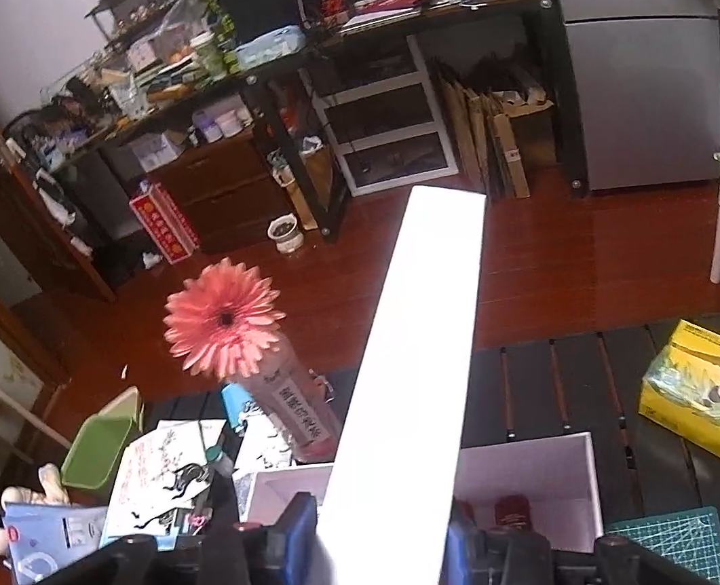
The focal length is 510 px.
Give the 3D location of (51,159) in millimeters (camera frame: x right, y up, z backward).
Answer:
(-1412, 685, -1985)

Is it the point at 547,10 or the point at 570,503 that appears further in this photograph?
the point at 547,10

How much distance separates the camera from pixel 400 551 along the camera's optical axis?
10.4 centimetres

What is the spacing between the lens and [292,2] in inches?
58.87

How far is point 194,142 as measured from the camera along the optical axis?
6.187 ft

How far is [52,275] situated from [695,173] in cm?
327.3

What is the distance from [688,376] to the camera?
397 mm

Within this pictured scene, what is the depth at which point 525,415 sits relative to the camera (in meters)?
0.51

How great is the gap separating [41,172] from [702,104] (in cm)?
252.0

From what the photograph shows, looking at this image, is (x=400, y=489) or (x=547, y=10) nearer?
(x=400, y=489)

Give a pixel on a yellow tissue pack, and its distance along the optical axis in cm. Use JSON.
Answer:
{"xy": [712, 398], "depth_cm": 37.1}

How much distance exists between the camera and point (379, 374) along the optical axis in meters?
0.14

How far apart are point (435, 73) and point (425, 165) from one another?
396 mm

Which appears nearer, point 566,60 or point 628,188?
point 566,60

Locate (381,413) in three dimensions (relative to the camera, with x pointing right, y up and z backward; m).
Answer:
(0.006, -0.032, -0.131)

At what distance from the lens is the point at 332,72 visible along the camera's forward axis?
5.917 ft

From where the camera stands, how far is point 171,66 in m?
1.70

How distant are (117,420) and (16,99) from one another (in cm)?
194.8
